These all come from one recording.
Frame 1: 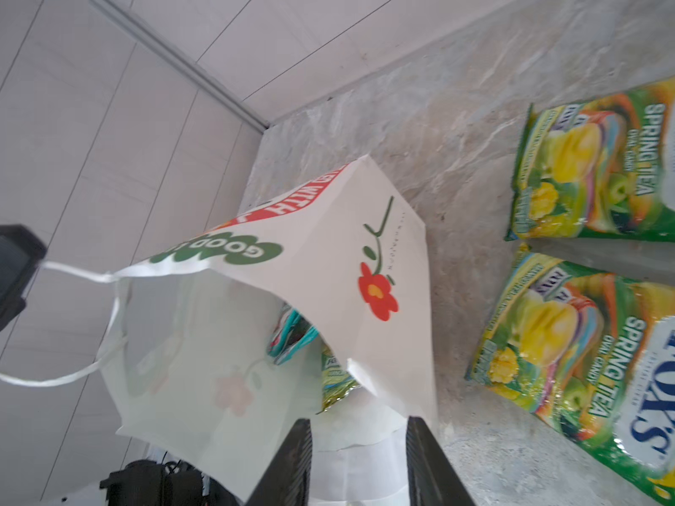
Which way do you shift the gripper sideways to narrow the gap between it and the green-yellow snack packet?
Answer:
Right.
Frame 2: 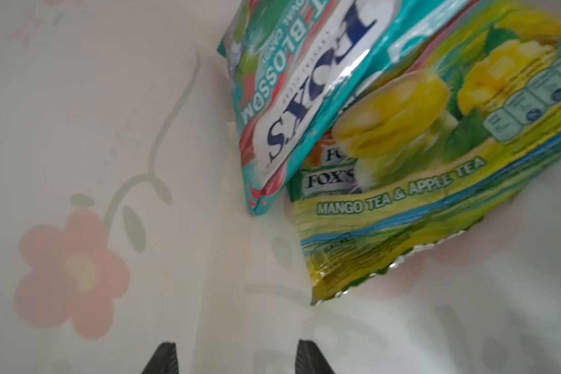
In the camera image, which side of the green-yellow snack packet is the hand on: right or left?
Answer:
Left.
